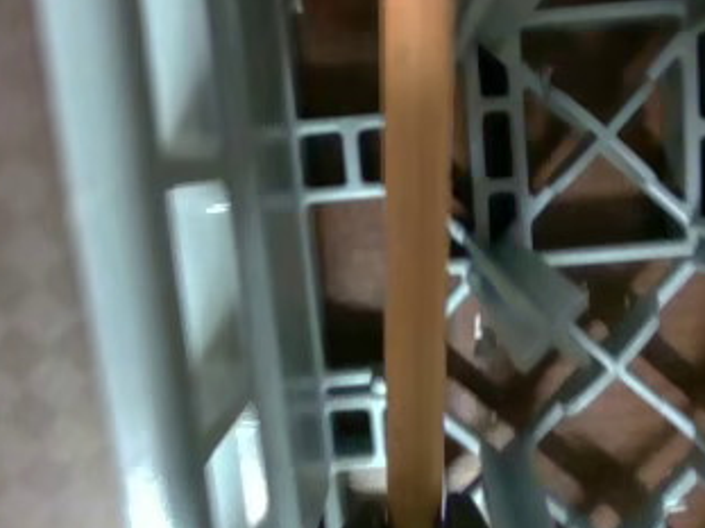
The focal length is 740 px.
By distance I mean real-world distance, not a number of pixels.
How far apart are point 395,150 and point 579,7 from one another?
0.357 feet

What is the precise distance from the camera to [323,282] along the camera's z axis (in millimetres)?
192

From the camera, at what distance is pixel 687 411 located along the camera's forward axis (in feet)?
0.62

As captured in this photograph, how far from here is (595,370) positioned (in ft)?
0.56

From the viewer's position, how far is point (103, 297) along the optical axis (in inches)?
3.77

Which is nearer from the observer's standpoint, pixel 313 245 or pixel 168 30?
pixel 168 30

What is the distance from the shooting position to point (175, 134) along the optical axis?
115 millimetres

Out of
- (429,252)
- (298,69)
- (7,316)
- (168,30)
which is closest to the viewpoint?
(429,252)

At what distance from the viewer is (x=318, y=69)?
0.603 ft

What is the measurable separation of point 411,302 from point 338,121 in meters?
0.10

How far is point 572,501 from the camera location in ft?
0.65

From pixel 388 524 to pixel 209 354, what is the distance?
0.161 ft

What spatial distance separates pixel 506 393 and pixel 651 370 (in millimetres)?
39

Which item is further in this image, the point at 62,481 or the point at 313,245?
the point at 62,481

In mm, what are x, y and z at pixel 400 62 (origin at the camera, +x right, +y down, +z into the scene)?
(5, -20, 75)

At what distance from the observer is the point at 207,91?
0.12 m

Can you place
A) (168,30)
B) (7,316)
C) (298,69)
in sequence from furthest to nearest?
(7,316) > (298,69) > (168,30)

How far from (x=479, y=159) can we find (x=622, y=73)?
0.133 feet

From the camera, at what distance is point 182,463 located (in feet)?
0.33

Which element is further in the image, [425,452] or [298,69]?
[298,69]

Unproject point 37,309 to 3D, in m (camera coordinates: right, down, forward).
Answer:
(-0.084, 0.012, 0.201)

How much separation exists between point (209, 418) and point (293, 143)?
7.7cm

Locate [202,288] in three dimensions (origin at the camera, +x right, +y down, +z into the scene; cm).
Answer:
(-2.5, 0.4, 12.7)
